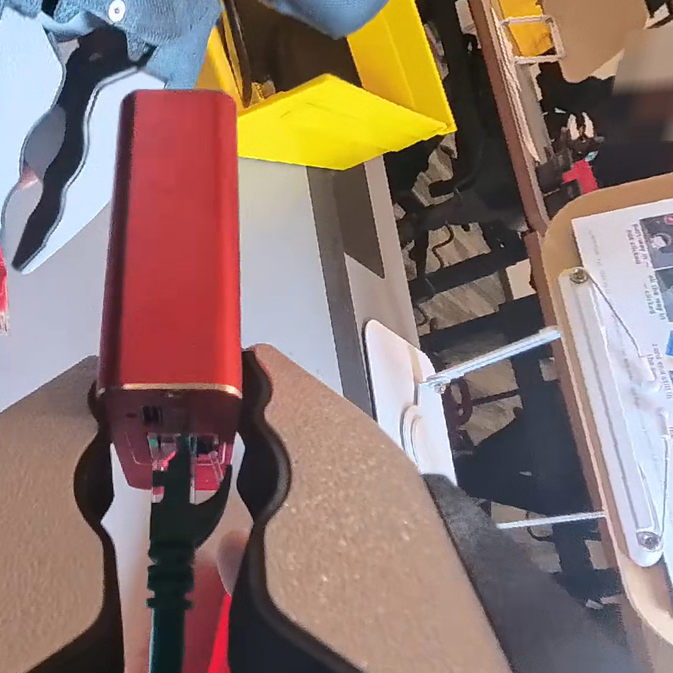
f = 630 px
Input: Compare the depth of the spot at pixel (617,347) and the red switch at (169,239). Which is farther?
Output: the spot at pixel (617,347)
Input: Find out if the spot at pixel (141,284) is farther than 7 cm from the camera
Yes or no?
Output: yes
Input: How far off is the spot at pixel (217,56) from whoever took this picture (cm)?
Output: 36.7 cm
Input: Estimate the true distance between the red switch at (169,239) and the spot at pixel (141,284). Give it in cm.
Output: 1.0 cm
